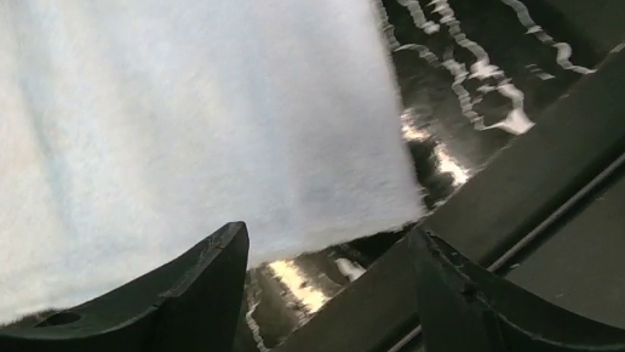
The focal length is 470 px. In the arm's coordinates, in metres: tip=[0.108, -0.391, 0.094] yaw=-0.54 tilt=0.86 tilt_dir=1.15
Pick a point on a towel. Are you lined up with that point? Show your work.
Towel: pixel (161, 79)
Going straight down, the gripper lands at: (352, 218)
Offset right in the picture ≈ -0.092 m
Offset up in the picture ≈ 0.065 m
Picture right, in the arm's axes = (cos(yaw), sin(yaw)) = (cos(-0.54), sin(-0.54)) = (0.858, -0.514)
Picture up, in the arm's axes = (-sin(yaw), cos(yaw)) = (0.514, 0.858)
Move = offset right · picture right + offset up · picture up = -0.092 · (0.858, -0.514) + 0.065 · (0.514, 0.858) = (-0.046, 0.103) m
New position = tip + move = (0.108, -0.391) + (-0.046, 0.103) = (0.062, -0.288) m
Distance to move = √((-0.046)² + 0.103²) = 0.113 m
Lined up (within 0.02 m)? 0.113 ≥ 0.02, so no
